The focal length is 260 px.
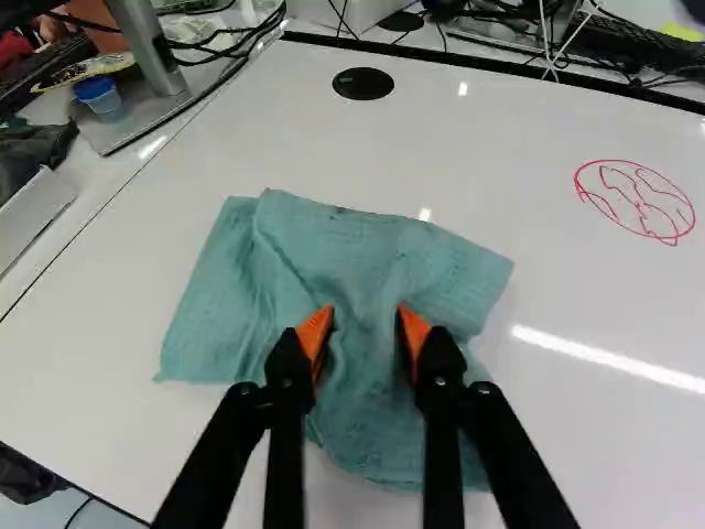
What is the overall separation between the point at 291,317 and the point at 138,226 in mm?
179

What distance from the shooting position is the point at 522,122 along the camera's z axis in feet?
1.094

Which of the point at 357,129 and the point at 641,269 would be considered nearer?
the point at 641,269

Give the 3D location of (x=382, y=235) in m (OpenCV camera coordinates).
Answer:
(0.016, -0.031, 0.204)

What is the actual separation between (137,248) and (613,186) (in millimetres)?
475

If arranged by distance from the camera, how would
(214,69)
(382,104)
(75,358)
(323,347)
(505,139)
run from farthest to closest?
(214,69), (382,104), (505,139), (75,358), (323,347)

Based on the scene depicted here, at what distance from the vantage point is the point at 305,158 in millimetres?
288

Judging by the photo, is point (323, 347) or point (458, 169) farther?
point (458, 169)

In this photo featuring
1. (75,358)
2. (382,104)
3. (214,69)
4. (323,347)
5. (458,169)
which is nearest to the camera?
(323,347)

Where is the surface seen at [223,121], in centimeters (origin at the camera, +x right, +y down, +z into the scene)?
(-16.5, -18.1, 30.9)

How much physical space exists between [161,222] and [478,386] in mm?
280

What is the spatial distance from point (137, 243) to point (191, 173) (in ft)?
0.294

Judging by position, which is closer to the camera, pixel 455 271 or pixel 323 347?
pixel 323 347

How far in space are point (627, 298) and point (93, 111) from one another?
73.1 cm

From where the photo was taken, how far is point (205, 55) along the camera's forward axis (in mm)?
463

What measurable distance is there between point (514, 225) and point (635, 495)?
21.0cm

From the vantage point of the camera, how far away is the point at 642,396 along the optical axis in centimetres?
17.8

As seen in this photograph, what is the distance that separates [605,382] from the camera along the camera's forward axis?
18.2cm

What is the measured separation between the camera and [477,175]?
284 millimetres

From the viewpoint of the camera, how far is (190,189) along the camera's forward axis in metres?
0.256

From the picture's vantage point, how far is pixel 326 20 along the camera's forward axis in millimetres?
439

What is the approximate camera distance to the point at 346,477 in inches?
5.98

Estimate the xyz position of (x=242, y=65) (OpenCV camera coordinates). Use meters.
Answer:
(-0.217, -0.380, 0.470)
